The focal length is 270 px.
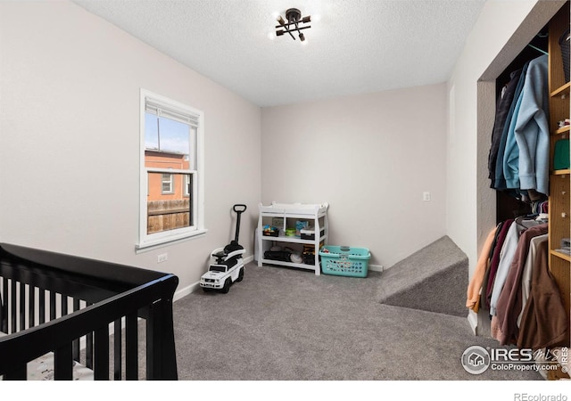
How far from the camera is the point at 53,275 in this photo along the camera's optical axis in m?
1.12

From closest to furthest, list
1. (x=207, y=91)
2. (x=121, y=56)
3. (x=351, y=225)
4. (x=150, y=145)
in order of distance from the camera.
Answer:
(x=121, y=56), (x=150, y=145), (x=207, y=91), (x=351, y=225)

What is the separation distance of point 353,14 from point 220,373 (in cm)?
261

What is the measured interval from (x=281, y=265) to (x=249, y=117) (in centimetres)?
221

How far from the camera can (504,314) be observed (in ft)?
5.08

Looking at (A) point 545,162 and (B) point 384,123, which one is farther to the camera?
(B) point 384,123

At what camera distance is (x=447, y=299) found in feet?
7.86

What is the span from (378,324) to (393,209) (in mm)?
1740

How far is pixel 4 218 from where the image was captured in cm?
158

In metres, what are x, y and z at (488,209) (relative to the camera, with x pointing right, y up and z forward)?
(1.56, -0.07, 2.07)

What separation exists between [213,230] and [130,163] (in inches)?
50.9

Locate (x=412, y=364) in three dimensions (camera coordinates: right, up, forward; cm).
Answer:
(80, -104, 171)

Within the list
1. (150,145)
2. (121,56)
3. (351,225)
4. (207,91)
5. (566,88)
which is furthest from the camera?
(351,225)

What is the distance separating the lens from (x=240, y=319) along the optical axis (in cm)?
231

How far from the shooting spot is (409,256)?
11.2 ft

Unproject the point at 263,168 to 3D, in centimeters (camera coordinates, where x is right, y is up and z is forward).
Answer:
(-35, 50, 428)

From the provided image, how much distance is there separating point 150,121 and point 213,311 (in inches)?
74.4

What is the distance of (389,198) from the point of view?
356 centimetres

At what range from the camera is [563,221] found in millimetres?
1430

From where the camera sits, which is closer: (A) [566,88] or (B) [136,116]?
(A) [566,88]

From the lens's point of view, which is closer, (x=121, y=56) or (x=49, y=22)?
(x=49, y=22)

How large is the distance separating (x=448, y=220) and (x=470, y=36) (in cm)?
192

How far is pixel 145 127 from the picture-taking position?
254cm
